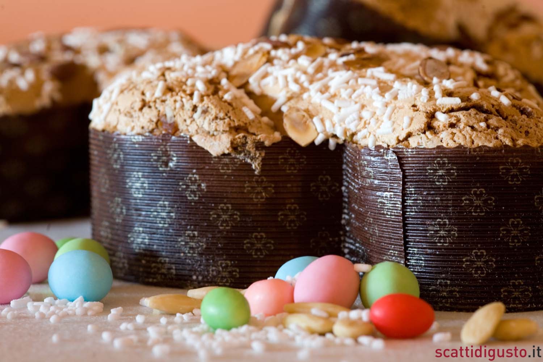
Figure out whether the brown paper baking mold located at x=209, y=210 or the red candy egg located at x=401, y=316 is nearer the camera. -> The red candy egg.
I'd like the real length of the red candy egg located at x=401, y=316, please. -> Around 2.1 cm.
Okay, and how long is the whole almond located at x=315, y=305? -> Around 2.3 cm.
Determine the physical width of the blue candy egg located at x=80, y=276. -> Around 2.4 cm.
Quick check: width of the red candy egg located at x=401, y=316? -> Around 1.5 cm.
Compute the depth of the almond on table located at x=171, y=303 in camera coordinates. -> Around 37.0 cm.
